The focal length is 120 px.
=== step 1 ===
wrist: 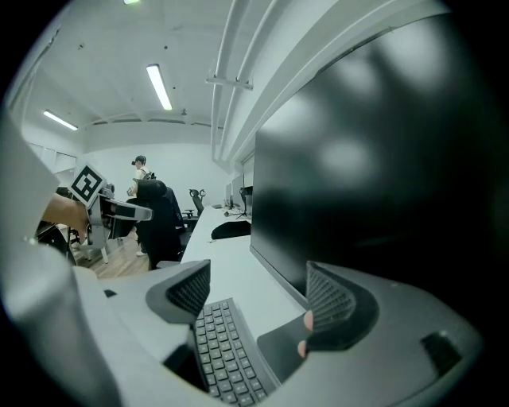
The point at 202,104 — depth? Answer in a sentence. I'd estimate 246 cm.
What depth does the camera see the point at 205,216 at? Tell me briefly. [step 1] Approximately 146 cm.
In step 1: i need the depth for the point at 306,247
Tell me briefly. Around 15 cm.
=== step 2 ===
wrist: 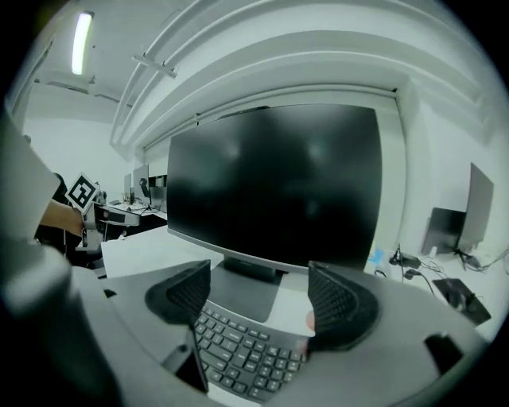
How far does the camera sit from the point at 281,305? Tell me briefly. Roughly 24 cm from the viewpoint.
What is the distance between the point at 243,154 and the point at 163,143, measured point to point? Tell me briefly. Close to 204 cm.
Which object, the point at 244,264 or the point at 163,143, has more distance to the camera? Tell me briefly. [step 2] The point at 163,143, by depth.
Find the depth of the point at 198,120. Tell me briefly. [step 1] Roughly 315 cm.
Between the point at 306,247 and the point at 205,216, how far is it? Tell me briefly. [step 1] Just about 150 cm.
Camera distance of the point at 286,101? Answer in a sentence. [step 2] The camera is 72 cm from the point at 286,101.
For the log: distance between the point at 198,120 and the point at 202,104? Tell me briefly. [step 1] Best guess: 83 cm.
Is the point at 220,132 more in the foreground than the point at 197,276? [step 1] No
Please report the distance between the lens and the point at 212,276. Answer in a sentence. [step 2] It's roughly 32 cm from the lens.
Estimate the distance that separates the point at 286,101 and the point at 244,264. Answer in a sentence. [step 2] The distance is about 103 cm.
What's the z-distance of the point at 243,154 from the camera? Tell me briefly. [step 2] Roughly 23 cm from the viewpoint.
